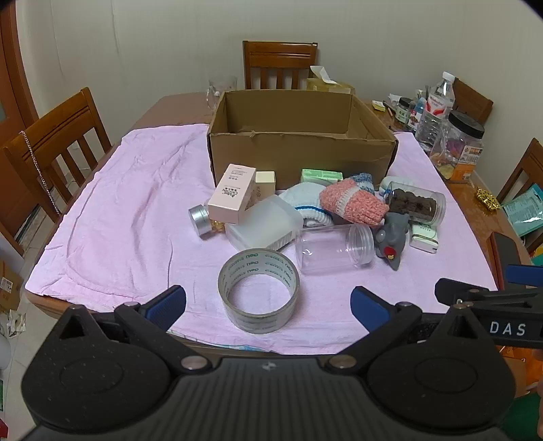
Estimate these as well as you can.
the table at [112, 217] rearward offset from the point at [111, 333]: 0.280 m.
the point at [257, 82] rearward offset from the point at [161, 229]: 0.841 m.
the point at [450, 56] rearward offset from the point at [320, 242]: 0.637 m.
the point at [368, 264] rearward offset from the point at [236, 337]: 0.064 m.
